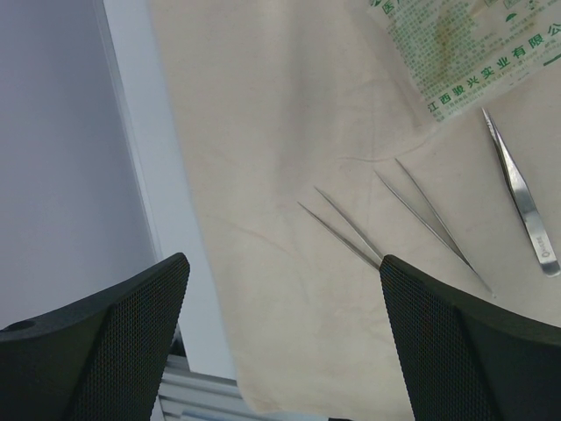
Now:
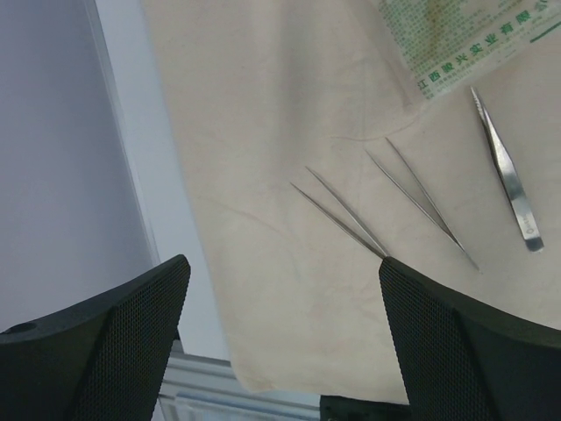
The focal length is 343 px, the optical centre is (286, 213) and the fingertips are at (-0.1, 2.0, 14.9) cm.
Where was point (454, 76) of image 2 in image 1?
[465, 99]
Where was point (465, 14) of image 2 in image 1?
[476, 37]
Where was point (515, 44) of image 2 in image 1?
[528, 67]
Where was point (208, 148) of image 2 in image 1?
[216, 167]
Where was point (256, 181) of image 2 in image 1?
[264, 201]
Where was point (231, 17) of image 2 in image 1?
[241, 39]
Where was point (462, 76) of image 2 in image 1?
[473, 99]
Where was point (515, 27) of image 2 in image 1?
[528, 51]
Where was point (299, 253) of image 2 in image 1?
[307, 274]
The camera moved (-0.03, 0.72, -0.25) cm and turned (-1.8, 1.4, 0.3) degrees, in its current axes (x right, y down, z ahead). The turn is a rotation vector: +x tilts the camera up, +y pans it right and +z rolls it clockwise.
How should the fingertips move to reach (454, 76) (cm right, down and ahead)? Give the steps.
Match in image 1: (465, 99)
Lens distortion: small
Without the rotation = (465, 99) rotated by (1.8, -1.4, -0.3) degrees = (456, 87)
Parallax in y = 87 - 76 = 11 px
Pixels from centre = 87 - 213 = -126 px
Depth = (focal length * move down - pixels from centre * move ahead) / parallax = (343 * 0.72 - (-126) * (-0.25)) / 11 = (246.96 - 31.5) / 11 = 215.46 / 11 = 19.6 cm
Right of the camera = (x - centre x) * depth / focal length = (454 - 286) * 19.6 / 343 = 9.6 cm
Down from the camera = (y - centre y) * depth / focal length = (76 - 213) * 19.6 / 343 = -7.8 cm
Offset = (right, down, depth) - fingertips = (9.6, -7.8, 19.6) - (-0.1, 2.0, 14.9) = (9.7, -9.8, 4.7) cm
Is that point where the fingertips would close? no
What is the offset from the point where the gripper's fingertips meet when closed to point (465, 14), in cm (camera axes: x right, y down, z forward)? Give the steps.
Match in image 1: (476, 37)
Lens distortion: small
Without the rotation = (476, 37) rotated by (1.8, -1.4, -0.3) degrees = (467, 25)
Parallax in y = 25 - 14 = 11 px
Pixels from centre = 25 - 213 = -188 px
Depth = (focal length * move down - pixels from centre * move ahead) / parallax = (343 * 0.72 - (-188) * (-0.25)) / 11 = (246.96 - 47) / 11 = 199.96 / 11 = 18.2 cm
Right of the camera ~ 9.7 cm
Down from the camera ~ -10.7 cm
Offset = (right, down, depth) - fingertips = (9.7, -10.7, 18.2) - (-0.1, 2.0, 14.9) = (9.8, -12.7, 3.3) cm
Is that point where the fingertips would close? no
